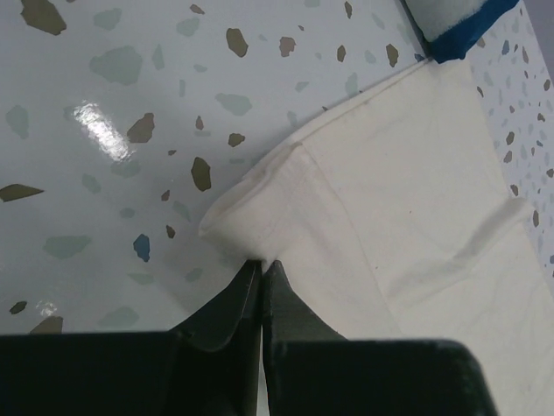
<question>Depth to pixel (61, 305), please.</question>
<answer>By my estimate, pixel (61, 305) is 17.8 centimetres from the camera.</answer>
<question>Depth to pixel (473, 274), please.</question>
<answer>By my estimate, pixel (473, 274) is 34.8 centimetres from the camera.</answer>
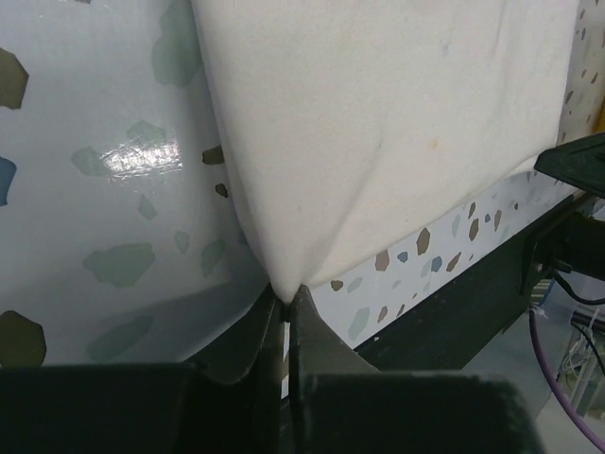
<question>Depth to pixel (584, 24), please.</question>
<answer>By my estimate, pixel (584, 24) is 29.5 centimetres from the camera.</answer>
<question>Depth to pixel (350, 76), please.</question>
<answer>By my estimate, pixel (350, 76) is 13.3 centimetres from the camera.</answer>
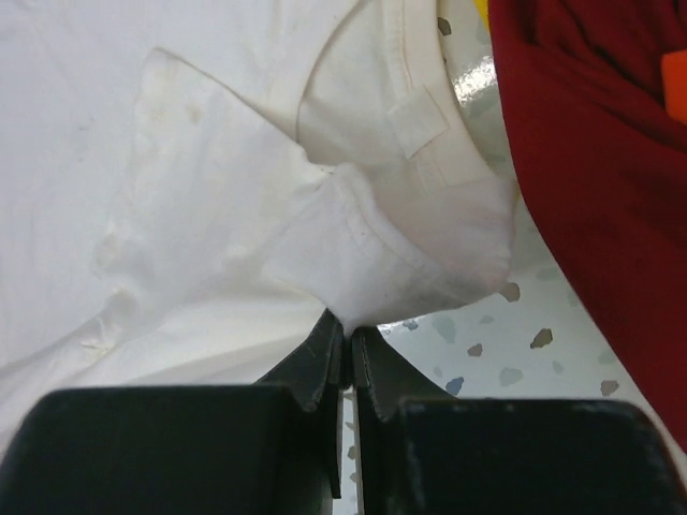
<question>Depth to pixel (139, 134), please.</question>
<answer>By my estimate, pixel (139, 134) is 29.1 centimetres from the camera.</answer>
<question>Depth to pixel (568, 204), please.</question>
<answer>By my estimate, pixel (568, 204) is 13.9 centimetres from the camera.</answer>
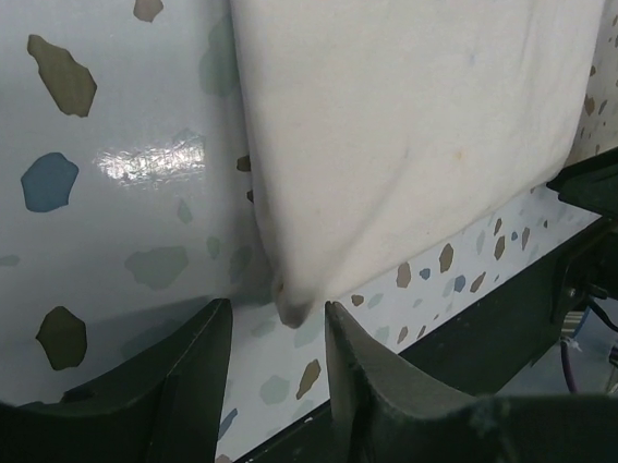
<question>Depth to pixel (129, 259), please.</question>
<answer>By my estimate, pixel (129, 259) is 12.5 centimetres from the camera.</answer>
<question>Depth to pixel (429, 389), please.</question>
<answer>By my estimate, pixel (429, 389) is 7.4 centimetres from the camera.</answer>
